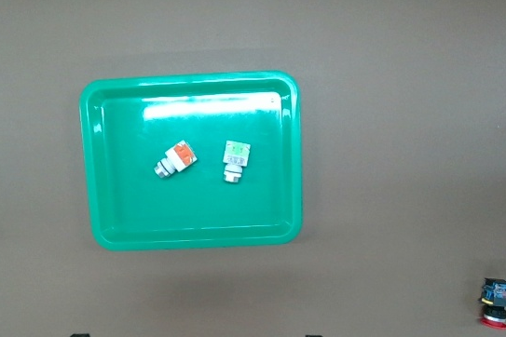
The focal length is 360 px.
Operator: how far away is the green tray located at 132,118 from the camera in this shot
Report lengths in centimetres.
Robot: Close to 56.9 cm.
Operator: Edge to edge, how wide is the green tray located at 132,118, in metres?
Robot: Best guess: 0.329 m.
